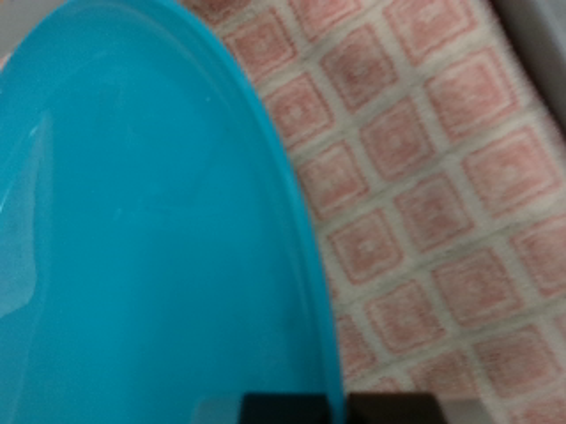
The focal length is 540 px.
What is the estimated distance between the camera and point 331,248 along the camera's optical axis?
0.526ft

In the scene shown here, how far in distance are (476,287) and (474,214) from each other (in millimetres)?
20

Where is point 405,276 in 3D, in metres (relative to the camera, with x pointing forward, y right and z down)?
(0.154, 0.032, 0.019)

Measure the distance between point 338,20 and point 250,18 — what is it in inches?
1.06

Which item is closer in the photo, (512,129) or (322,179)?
(512,129)

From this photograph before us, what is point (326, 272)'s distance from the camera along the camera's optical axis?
6.32 inches

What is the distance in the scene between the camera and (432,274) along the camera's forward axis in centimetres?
15.1

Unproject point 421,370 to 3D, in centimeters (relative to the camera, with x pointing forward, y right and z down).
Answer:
(15.6, 3.7, 4.6)

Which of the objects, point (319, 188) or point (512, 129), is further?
point (319, 188)

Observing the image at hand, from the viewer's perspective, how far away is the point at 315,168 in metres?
0.160

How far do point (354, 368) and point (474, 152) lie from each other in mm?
71

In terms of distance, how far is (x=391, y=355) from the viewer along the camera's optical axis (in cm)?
15.8

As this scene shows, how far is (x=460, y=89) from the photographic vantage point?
5.44 inches

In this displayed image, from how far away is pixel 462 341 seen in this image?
15.0 centimetres

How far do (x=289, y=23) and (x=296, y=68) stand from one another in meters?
0.013

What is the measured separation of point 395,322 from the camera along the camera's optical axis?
156 mm

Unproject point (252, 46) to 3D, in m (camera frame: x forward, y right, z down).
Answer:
(0.161, -0.012, -0.049)

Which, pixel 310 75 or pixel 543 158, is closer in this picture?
pixel 543 158

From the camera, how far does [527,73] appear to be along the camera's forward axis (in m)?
0.135
